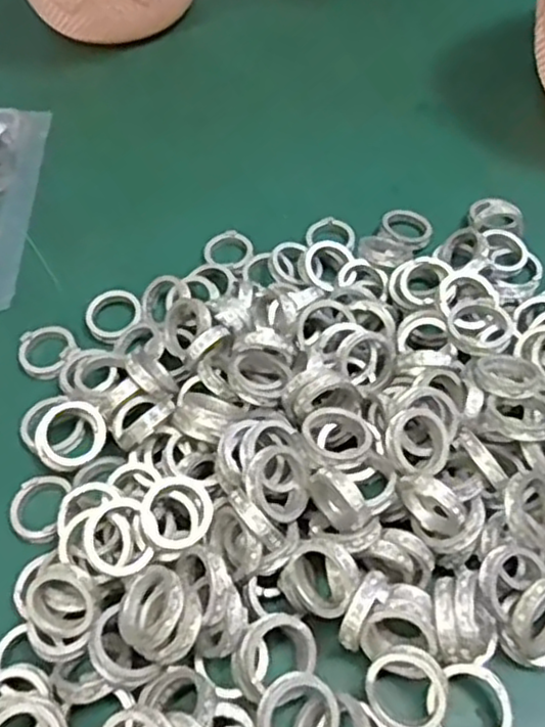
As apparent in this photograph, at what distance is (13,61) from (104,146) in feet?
0.385

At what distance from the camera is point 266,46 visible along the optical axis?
443 millimetres

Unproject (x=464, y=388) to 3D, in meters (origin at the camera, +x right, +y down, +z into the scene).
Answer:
(0.072, 0.009, 0.271)

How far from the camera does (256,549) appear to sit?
243mm

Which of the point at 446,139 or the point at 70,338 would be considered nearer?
the point at 70,338

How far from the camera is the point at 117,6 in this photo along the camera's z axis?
413 millimetres

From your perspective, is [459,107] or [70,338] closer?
[70,338]

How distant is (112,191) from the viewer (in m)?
0.379

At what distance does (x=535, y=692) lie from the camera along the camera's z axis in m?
0.243

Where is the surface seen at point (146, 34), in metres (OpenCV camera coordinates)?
(-0.081, -0.211, 0.440)

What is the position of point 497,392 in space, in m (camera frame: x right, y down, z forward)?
(0.082, 0.010, 0.262)

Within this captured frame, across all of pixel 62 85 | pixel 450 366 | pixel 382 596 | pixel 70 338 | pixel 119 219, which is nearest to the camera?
pixel 382 596

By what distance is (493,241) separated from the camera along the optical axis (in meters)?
0.336

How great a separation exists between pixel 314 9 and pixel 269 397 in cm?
31.3

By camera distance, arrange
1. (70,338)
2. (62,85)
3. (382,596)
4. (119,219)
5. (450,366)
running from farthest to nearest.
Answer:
(62,85), (119,219), (70,338), (450,366), (382,596)

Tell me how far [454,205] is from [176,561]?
0.220 m

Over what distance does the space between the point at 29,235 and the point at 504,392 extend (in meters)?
0.244

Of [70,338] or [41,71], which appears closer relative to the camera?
[70,338]

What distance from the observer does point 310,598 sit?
0.247m

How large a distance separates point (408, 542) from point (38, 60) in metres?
0.381

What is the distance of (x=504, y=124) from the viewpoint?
1.261 feet

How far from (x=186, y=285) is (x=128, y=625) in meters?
0.144

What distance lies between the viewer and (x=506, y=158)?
0.373m
